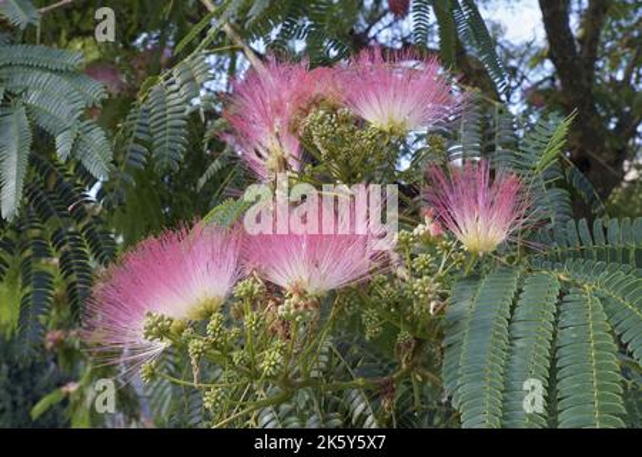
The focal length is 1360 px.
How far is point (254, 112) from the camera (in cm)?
62.6
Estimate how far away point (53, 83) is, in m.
0.706
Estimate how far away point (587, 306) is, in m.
0.520
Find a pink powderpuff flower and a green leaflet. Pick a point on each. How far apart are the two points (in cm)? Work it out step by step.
Pink powderpuff flower: at (160, 289), depth ≈ 54.6 cm
Green leaflet: at (530, 349), depth ≈ 50.8 cm
Offset across the image ≈ 14.4 cm
Depth offset = 54.6 - 50.8 = 3.8 cm
Straight-line distance = sqrt(offset across the image^2 + depth offset^2) = sqrt(14.4^2 + 3.8^2) = 14.9 cm
